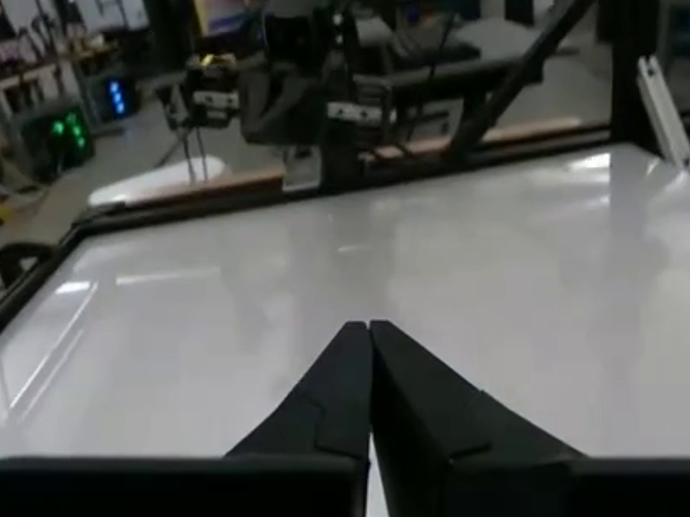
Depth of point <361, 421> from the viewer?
Approximately 6.7 centimetres
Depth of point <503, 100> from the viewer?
Approximately 67.8 centimetres
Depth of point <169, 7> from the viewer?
Approximately 103.4 centimetres
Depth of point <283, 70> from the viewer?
Approximately 45.7 centimetres
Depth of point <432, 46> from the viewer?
Approximately 105.7 centimetres
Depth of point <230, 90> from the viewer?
Approximately 48.5 centimetres
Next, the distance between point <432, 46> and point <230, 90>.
Approximately 68.2 centimetres
